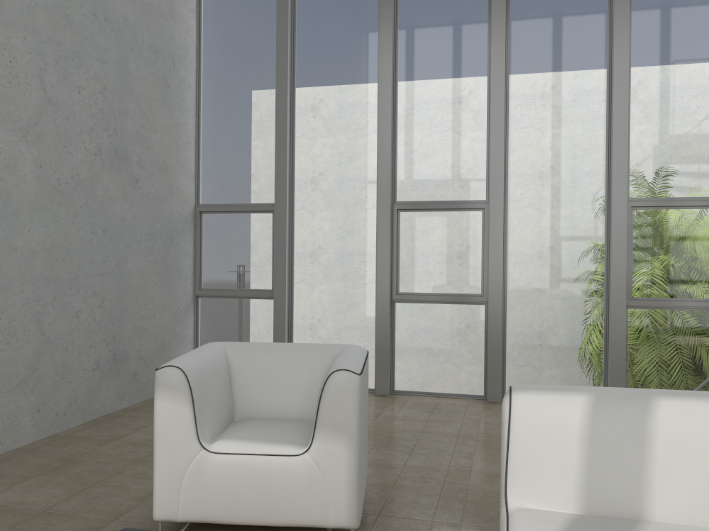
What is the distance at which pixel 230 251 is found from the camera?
18.7 ft

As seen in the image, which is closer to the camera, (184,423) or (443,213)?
(184,423)

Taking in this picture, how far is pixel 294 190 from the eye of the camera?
5544 millimetres

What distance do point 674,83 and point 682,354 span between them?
2068 mm

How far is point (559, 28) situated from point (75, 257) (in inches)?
158

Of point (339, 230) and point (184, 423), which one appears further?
point (339, 230)

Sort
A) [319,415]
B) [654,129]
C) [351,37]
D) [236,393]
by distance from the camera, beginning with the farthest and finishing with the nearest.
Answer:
1. [351,37]
2. [654,129]
3. [236,393]
4. [319,415]

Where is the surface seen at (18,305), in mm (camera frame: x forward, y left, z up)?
(3678, 1972, -233)

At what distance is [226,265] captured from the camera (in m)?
5.70

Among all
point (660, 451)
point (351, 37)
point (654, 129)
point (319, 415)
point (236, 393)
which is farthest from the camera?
point (351, 37)

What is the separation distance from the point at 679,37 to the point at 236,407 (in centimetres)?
429

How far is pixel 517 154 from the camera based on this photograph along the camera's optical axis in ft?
16.7

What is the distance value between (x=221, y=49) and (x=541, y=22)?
278cm

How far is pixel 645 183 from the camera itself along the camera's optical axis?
16.0ft

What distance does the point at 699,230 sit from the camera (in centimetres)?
478

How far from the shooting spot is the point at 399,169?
5.32m

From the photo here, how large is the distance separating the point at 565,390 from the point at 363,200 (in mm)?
3558

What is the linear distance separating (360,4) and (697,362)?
3963 mm

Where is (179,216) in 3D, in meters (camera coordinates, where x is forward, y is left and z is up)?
(5.46, 1.52, 0.43)

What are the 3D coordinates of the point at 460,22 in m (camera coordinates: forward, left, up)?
(5.20, -0.88, 2.01)

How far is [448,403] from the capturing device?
497 centimetres

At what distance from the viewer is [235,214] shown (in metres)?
5.69

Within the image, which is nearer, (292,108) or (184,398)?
(184,398)
